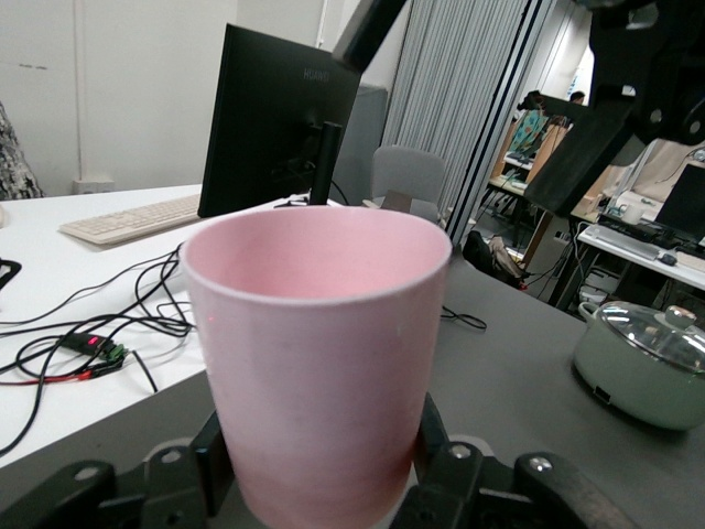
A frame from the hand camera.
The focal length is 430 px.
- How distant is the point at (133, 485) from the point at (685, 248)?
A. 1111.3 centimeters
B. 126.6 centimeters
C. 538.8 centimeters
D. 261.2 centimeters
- D
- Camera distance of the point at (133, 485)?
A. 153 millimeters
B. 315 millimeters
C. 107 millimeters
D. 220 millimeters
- C
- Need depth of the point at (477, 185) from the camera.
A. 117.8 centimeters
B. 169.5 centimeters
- A
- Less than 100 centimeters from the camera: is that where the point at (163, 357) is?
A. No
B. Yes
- B
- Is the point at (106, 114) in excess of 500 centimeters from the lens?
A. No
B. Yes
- A
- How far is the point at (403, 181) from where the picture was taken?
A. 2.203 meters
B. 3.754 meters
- A
